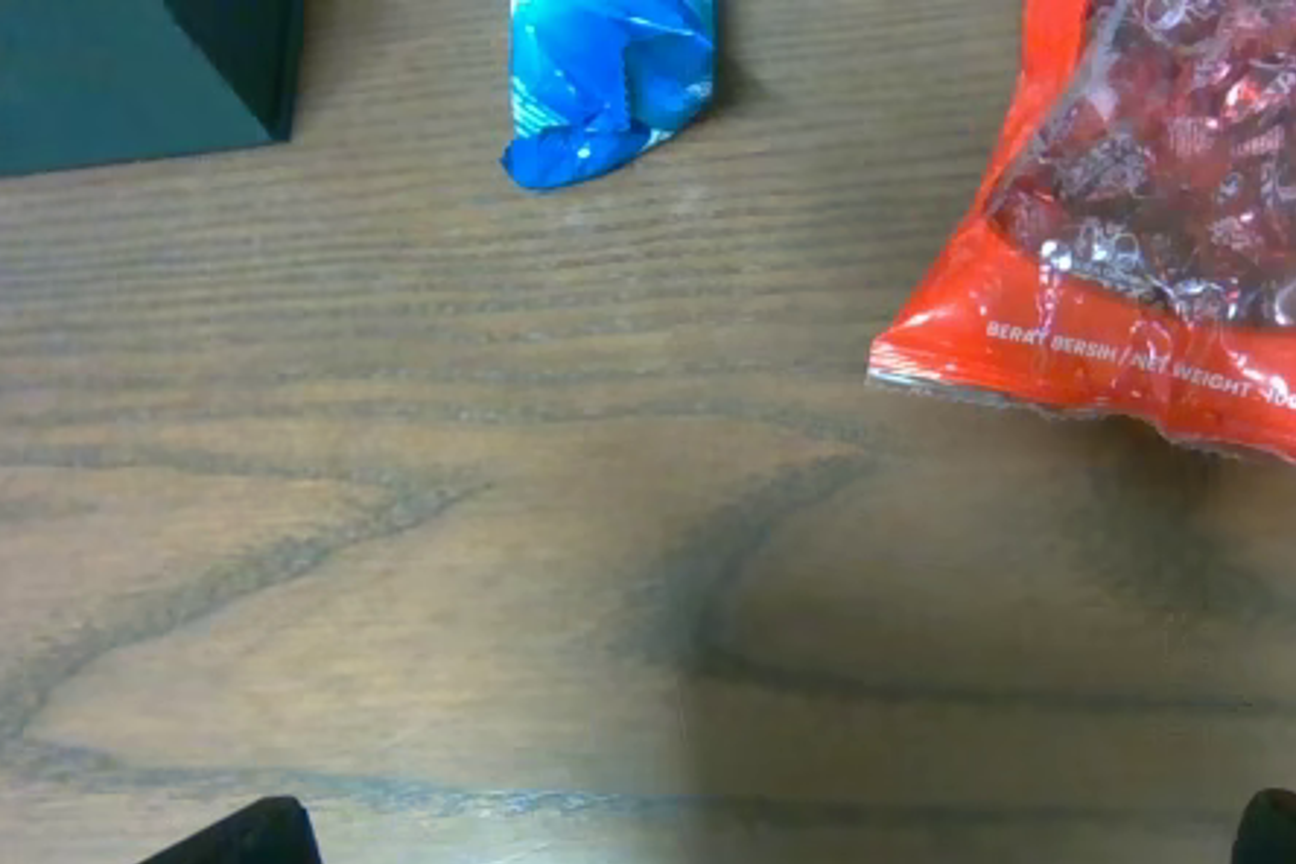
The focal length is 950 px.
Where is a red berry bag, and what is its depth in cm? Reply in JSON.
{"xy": [1201, 275], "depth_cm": 16.9}
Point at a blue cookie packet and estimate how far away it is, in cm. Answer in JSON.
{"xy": [611, 56], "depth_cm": 19.2}
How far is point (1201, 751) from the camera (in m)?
0.171
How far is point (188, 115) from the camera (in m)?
0.214
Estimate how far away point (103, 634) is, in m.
0.193
